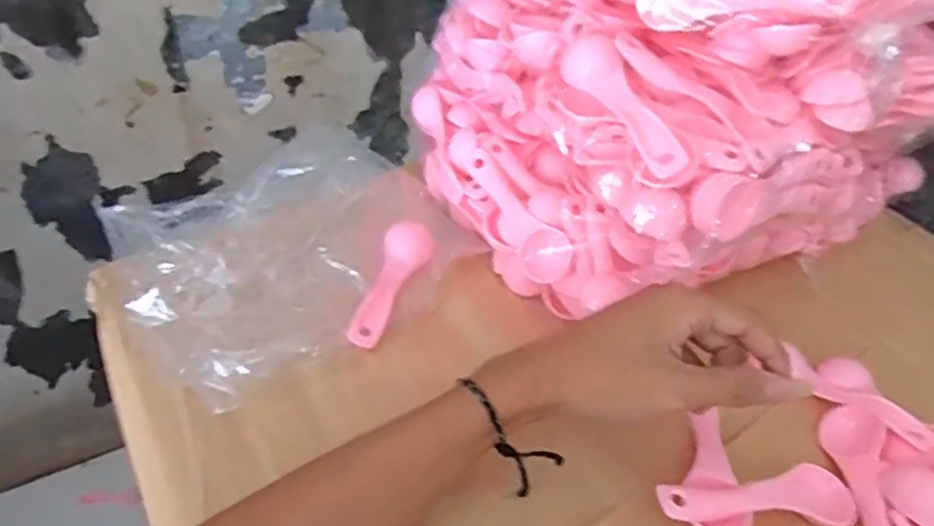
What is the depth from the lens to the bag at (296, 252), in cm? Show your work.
Edge pixels: (136, 333), (421, 183)
Actual span across the line of sight: about 22.6 cm
Span in pixels = sqrt((421 - 136)^2 + (333 - 183)^2) = 322 px
Focal length: about 680 px
Depth = focal length * actual span / span in pixels = 680 * 22.6 / 322 = 47.7 cm
